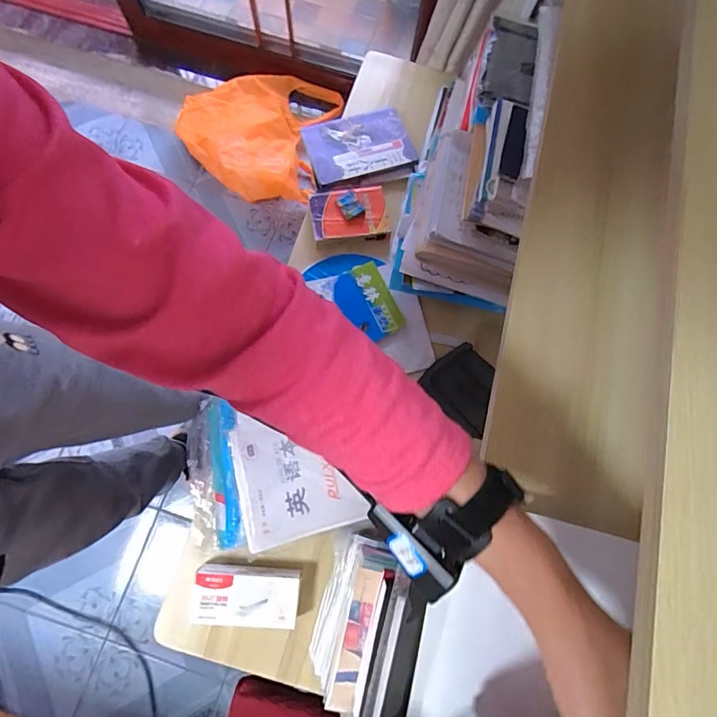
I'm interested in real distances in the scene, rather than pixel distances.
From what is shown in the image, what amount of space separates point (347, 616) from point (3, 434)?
0.50m

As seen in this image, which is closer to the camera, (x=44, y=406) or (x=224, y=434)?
(x=44, y=406)

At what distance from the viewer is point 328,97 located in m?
1.37

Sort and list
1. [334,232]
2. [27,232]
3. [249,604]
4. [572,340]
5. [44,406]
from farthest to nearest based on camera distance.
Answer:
1. [334,232]
2. [249,604]
3. [44,406]
4. [572,340]
5. [27,232]

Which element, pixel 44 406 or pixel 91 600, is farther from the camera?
pixel 91 600

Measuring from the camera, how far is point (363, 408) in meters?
0.26

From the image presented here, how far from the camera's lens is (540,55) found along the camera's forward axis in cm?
67.5

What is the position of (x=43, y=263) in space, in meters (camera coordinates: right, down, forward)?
(-0.135, -0.042, 0.186)

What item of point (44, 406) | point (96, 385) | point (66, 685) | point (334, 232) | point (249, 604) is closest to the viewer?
point (44, 406)

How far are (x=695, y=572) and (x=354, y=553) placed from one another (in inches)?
22.84

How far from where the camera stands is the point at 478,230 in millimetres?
670

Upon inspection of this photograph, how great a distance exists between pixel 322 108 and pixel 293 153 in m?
0.22

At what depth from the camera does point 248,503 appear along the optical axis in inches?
28.61

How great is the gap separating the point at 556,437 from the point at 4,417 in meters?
0.57

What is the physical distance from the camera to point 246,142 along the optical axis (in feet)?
4.14

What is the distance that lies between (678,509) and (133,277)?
0.25m

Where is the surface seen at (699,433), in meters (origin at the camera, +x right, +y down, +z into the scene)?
(0.143, 0.030, 0.189)

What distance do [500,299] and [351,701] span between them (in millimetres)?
628

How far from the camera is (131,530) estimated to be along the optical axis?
4.010ft

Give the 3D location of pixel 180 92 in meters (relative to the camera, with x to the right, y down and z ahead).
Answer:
(-0.608, -0.911, 1.422)

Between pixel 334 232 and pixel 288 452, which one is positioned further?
pixel 334 232

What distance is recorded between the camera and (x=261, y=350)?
0.24m

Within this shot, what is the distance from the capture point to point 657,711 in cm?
17.0
